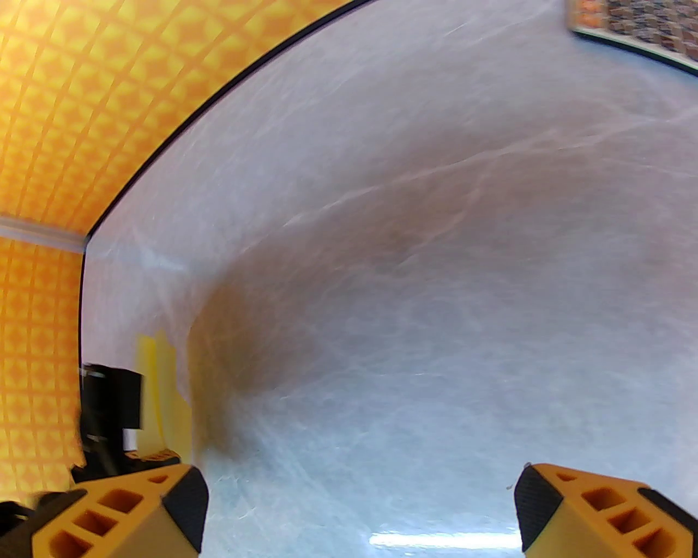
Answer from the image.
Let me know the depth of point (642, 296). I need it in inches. 5.8 in
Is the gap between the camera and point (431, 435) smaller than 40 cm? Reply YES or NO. YES
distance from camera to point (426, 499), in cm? 19.7 cm
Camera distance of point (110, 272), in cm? 50.6 cm
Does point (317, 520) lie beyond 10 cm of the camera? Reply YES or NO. YES
